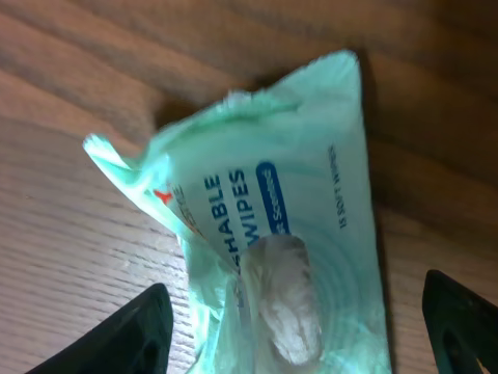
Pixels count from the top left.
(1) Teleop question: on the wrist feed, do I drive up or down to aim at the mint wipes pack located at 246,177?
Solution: up
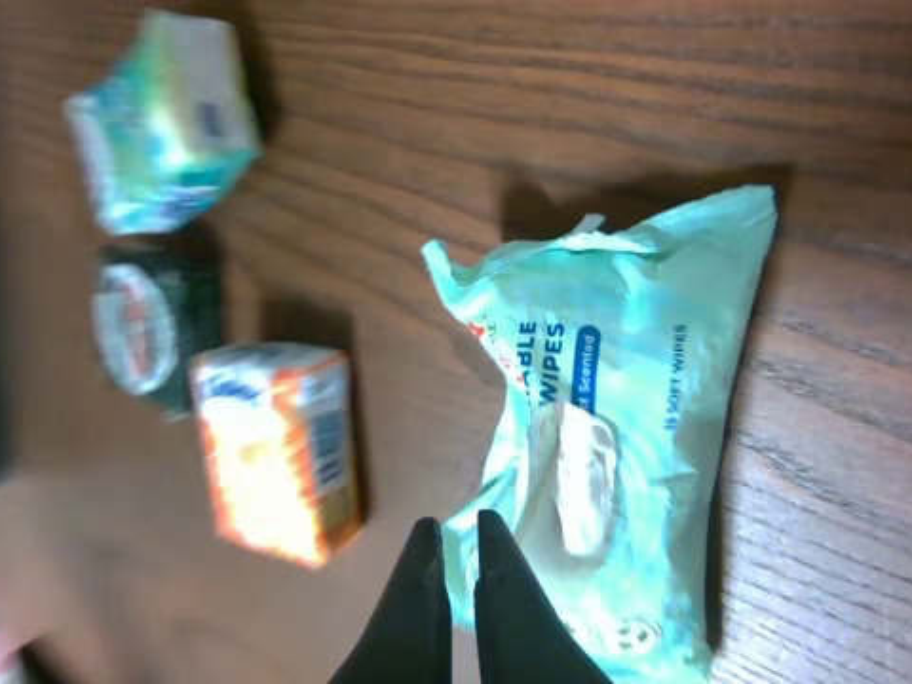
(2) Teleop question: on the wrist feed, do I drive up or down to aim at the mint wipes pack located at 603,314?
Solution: up
